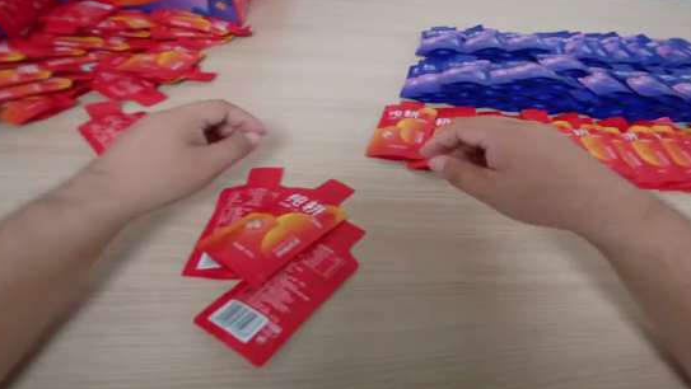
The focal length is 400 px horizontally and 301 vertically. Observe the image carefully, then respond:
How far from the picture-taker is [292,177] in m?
0.411

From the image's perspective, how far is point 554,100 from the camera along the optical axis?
43.7cm

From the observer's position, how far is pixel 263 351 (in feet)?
0.994

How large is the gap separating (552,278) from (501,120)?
187mm

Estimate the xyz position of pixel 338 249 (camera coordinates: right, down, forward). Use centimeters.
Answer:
(-0.4, 5.7, 35.5)

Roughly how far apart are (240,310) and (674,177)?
1.434ft

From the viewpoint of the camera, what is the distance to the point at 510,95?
45.4 cm

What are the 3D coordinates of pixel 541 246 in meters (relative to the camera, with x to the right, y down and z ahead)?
(0.172, 0.059, 0.345)

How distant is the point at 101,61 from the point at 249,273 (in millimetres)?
435

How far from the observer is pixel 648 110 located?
42.1 centimetres

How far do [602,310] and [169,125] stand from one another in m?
0.369

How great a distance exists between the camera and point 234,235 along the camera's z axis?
0.344m

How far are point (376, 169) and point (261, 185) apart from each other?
114mm

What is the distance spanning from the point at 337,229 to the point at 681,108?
44.8 centimetres

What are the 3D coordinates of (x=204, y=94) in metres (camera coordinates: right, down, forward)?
(-0.176, -0.169, 0.506)

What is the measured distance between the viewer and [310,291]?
0.328 meters

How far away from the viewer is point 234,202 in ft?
1.253

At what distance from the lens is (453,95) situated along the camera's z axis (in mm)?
476
